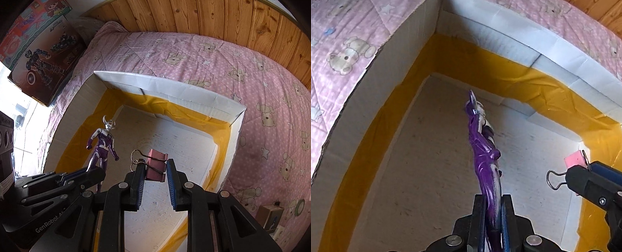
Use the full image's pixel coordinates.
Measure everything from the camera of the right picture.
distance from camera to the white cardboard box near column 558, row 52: 5.4 inches
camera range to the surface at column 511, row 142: 8.9 inches
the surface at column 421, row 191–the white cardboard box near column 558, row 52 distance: 6.9 inches
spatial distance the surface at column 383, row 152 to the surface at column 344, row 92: 4.1 inches
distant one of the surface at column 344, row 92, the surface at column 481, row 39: the surface at column 344, row 92
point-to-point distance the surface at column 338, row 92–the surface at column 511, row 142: 8.4 inches
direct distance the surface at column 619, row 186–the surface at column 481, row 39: 5.9 inches
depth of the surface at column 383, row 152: 6.6 inches
